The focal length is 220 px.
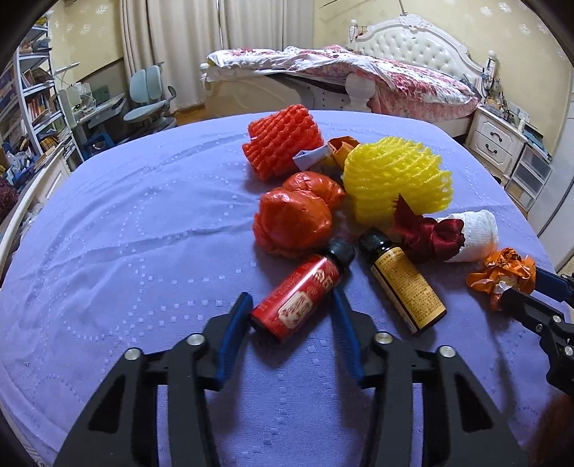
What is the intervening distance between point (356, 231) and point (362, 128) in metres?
0.212

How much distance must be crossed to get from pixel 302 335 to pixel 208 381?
0.062 m

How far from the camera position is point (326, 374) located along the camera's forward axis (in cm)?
9.5

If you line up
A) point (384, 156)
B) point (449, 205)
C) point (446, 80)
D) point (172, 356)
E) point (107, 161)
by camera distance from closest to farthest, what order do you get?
1. point (172, 356)
2. point (384, 156)
3. point (449, 205)
4. point (107, 161)
5. point (446, 80)

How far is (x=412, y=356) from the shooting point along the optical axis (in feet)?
0.209

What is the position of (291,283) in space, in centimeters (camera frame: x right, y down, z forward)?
(0.2, 2.5, 11.0)

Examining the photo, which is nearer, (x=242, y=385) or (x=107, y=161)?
(x=242, y=385)

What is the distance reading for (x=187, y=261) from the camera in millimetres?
144

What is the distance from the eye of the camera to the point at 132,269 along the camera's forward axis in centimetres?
13.8

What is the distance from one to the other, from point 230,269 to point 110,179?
0.836ft

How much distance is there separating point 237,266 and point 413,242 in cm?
10.7

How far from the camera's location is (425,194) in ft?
0.370

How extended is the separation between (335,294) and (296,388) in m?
0.053

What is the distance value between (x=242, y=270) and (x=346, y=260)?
0.210 feet

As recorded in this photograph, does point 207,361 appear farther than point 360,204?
No

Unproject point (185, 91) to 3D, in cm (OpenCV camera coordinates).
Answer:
(-122.2, -171.6, 208.2)

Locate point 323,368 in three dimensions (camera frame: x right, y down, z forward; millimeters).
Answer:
(19, 68, 97)

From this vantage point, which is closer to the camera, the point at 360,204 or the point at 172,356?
the point at 172,356

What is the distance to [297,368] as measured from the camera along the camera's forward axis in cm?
9.8

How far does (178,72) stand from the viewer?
1.848m

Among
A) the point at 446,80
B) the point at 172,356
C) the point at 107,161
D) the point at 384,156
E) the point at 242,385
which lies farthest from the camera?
the point at 446,80

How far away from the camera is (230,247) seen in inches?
5.95

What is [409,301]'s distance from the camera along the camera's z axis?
0.102 m
